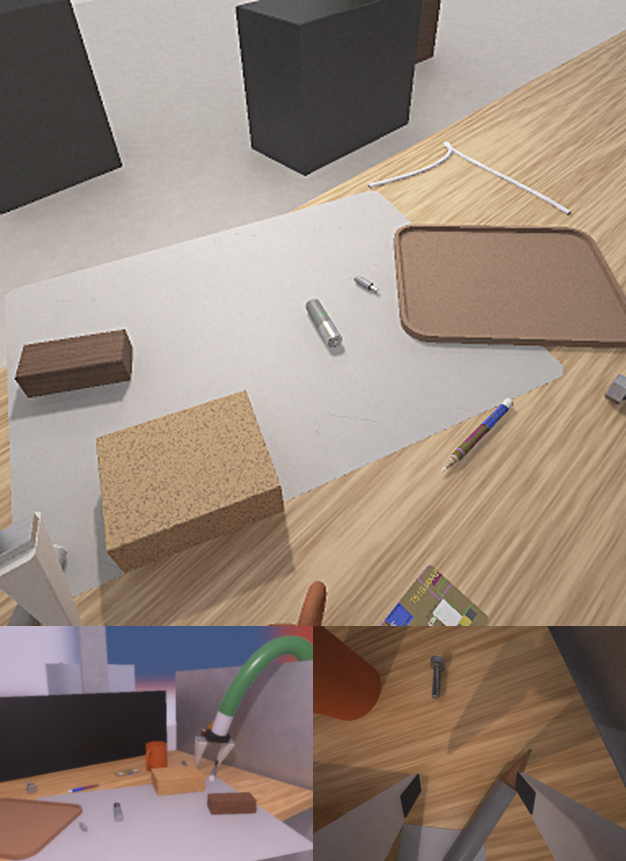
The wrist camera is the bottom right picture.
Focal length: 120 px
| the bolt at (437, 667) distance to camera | 4.7 inches |
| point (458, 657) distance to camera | 5.1 inches |
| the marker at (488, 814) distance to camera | 3.5 inches |
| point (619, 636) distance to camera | 3.3 inches |
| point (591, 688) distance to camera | 4.4 inches |
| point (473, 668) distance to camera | 4.9 inches |
